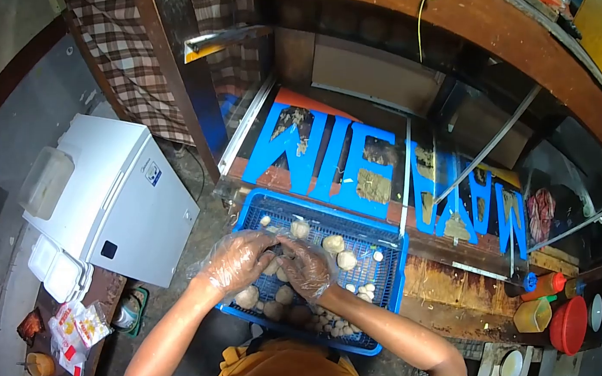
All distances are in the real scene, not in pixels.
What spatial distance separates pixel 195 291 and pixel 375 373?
4.458 feet

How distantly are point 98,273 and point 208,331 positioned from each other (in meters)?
0.644

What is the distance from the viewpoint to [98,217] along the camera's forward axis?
2.314 ft

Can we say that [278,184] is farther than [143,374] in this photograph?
Yes

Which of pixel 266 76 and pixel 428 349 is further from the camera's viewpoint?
pixel 266 76

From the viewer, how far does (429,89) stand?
0.647 m

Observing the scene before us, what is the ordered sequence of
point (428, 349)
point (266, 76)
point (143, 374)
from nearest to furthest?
point (143, 374) < point (428, 349) < point (266, 76)

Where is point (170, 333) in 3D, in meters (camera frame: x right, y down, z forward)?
(-0.204, 0.227, 0.334)

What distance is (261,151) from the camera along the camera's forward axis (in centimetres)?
61.8

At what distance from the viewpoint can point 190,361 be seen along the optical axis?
112.2 centimetres

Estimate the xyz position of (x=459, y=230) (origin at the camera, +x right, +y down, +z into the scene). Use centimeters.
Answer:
(38.8, 9.4, 55.9)

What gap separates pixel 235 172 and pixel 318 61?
0.407 metres

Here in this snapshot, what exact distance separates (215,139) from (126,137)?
571mm

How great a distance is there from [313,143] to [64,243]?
928 millimetres

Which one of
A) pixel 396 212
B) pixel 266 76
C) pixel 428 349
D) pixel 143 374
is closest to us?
pixel 143 374

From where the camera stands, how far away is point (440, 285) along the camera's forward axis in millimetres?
627

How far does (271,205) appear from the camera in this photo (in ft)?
1.868

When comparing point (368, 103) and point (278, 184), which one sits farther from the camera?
point (368, 103)

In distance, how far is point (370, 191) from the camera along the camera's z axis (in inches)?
23.15

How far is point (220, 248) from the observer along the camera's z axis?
42.2cm

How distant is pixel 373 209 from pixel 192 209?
3.944 ft

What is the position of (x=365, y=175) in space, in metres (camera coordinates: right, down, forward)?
(0.151, -0.031, 0.608)

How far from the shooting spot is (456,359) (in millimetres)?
318
